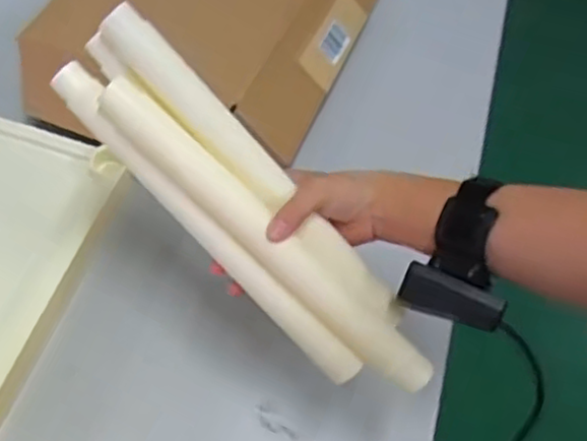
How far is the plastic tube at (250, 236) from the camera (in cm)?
51.7
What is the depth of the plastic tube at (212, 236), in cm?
52.7
